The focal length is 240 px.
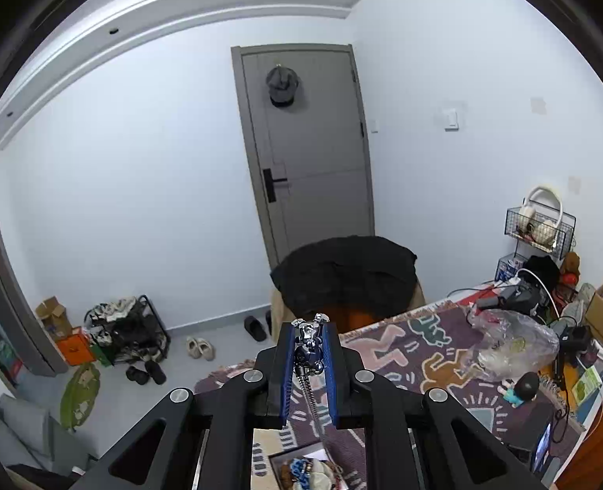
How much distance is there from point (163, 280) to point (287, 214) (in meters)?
1.052

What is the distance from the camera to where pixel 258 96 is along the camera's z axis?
1.361 meters

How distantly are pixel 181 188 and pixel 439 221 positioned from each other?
1.585 m

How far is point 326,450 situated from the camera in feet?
0.964

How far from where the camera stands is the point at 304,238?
5.888 ft

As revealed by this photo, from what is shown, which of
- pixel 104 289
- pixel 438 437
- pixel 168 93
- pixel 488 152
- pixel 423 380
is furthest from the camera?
pixel 104 289

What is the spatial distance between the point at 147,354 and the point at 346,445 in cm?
174.2

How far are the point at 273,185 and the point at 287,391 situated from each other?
1.606 meters

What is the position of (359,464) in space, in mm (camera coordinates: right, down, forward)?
(103, 388, 289)

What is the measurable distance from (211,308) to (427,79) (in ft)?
6.904

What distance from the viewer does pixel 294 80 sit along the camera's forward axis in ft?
4.234

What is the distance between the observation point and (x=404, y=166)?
134.2cm

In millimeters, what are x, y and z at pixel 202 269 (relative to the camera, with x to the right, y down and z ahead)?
(-720, 166, 1655)

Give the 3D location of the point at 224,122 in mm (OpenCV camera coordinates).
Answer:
(-499, -804, 1376)

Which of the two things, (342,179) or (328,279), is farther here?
(342,179)

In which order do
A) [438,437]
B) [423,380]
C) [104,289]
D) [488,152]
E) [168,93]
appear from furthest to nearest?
1. [104,289]
2. [168,93]
3. [488,152]
4. [423,380]
5. [438,437]

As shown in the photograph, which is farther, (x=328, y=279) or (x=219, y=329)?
(x=219, y=329)

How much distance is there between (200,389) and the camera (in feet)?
1.565

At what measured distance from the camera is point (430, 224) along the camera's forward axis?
48.79 inches

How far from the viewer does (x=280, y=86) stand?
4.179ft

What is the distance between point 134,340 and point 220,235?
1.066 meters

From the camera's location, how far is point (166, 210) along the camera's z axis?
1.449 metres

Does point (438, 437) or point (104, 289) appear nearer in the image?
point (438, 437)
